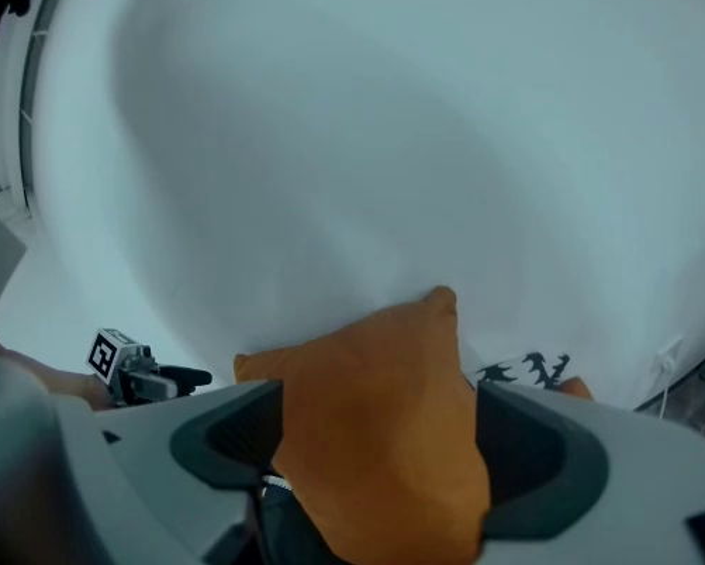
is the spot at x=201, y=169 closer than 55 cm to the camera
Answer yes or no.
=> yes
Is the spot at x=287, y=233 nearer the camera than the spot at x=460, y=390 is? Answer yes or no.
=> no
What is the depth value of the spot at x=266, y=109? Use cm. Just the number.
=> 17.1
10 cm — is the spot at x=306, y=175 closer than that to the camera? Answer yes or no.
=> no
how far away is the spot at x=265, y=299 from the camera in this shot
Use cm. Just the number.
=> 29.6
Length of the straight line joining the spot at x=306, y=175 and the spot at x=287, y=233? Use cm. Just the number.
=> 6.8
